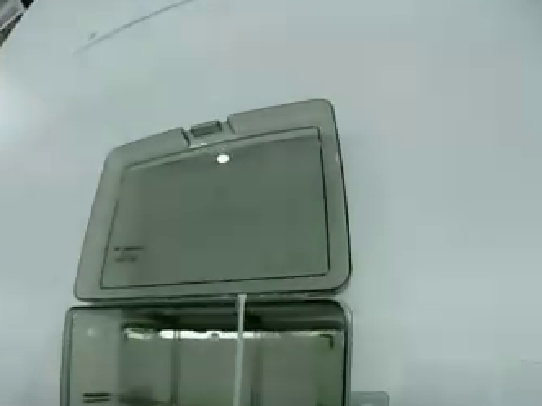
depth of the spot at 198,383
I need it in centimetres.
The camera is 17.8 centimetres from the spot at 198,383.
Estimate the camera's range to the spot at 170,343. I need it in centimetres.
It's about 19.4 centimetres away.
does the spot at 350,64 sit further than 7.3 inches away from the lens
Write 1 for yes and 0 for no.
1
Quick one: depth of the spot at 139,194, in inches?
Depth: 8.7 inches.
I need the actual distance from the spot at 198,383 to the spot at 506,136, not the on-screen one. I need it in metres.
0.258 metres or so.
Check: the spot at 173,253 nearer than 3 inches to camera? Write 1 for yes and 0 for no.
0
